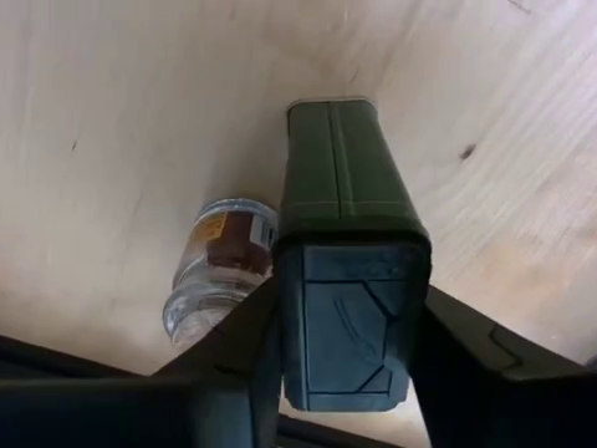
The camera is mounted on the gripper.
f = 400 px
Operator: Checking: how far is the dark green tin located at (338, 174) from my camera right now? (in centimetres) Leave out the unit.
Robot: 9.3
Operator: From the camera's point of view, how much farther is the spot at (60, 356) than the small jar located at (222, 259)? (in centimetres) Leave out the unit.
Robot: 8.5
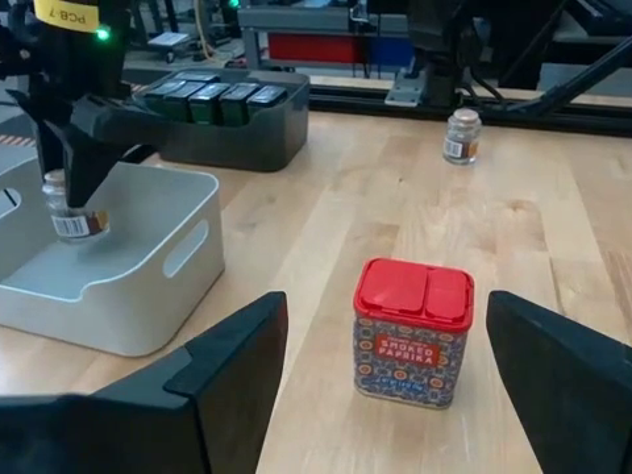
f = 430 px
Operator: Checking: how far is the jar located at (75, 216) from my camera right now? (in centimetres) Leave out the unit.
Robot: 36.8
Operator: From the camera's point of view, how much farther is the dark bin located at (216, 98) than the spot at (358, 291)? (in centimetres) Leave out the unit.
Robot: 26.7
